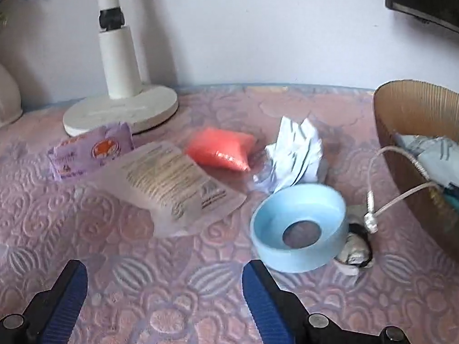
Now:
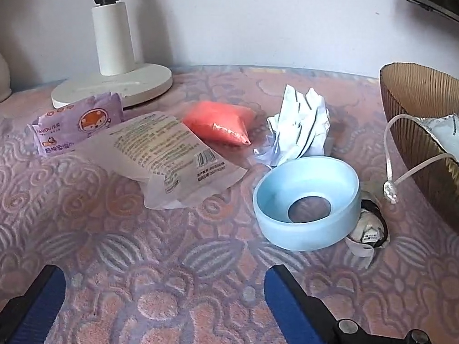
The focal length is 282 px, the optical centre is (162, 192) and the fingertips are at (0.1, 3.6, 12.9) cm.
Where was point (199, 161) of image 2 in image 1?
[203, 192]
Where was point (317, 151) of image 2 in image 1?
[310, 177]
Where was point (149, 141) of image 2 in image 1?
[157, 175]
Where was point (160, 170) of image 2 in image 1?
[168, 202]
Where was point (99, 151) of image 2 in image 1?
[112, 183]
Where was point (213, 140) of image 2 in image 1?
[215, 167]
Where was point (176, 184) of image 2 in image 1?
[182, 214]
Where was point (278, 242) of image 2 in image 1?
[273, 264]
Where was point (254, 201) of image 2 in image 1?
[252, 226]
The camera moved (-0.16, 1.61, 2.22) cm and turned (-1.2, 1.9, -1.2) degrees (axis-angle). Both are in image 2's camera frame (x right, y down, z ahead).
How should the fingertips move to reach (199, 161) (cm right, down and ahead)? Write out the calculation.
In image 1: (203, 192)
Lens distortion: small
Without the rotation = (203, 192) rotated by (1.2, -1.9, 1.2) degrees = (194, 187)
Parallax in y = 187 - 161 = 26 px
Pixels from centre = 187 - 192 = -5 px
Depth = (focal length * move down - pixels from centre * move ahead) / parallax = (282 * 1.61 - (-5) * 2.22) / 26 = (454.02 - (-11.1)) / 26 = 465.12 / 26 = 17.9 cm
Right of the camera = (x - centre x) * depth / focal length = (199 - 162) * 17.9 / 282 = 2.3 cm
Down from the camera = (y - centre y) * depth / focal length = (161 - 192) * 17.9 / 282 = -2.0 cm
From the fingertips = (right, down, depth) - fingertips = (2.3, -2.0, 17.9) - (0.1, 3.6, 12.9) = (2.2, -5.6, 5.0) cm
If I closed now, would that point be between the fingertips? no
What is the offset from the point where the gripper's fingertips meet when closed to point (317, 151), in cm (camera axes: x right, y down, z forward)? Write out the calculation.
In image 1: (310, 177)
Lens distortion: too large to triangulate
Depth: about 17.3 cm
Right of the camera: about 10.7 cm
Down from the camera: about -2.9 cm
From the fingertips = (right, down, depth) - fingertips = (10.7, -2.9, 17.3) - (0.1, 3.6, 12.9) = (10.6, -6.5, 4.4) cm
If I closed now, would that point be between the fingertips? no
